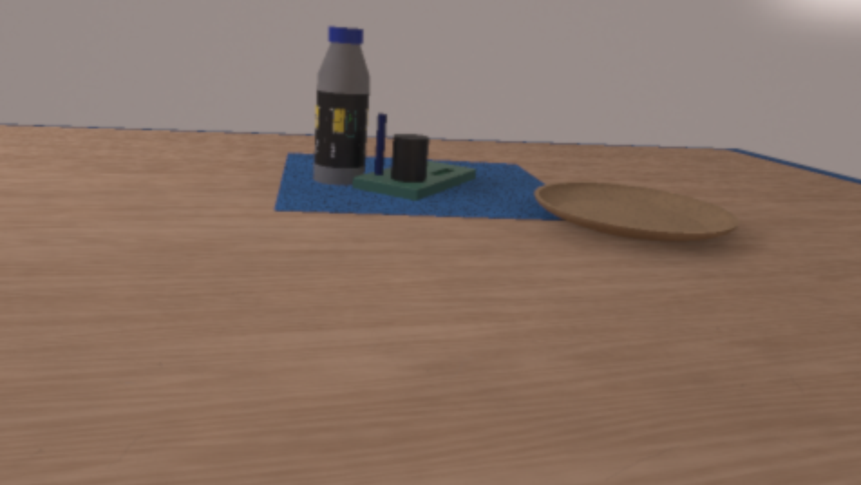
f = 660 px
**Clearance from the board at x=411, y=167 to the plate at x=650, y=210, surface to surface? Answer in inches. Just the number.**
3

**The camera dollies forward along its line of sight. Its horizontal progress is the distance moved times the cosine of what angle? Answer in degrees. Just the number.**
18

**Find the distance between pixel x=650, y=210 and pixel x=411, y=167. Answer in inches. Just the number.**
8

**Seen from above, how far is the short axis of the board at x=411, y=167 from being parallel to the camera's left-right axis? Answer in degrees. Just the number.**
26

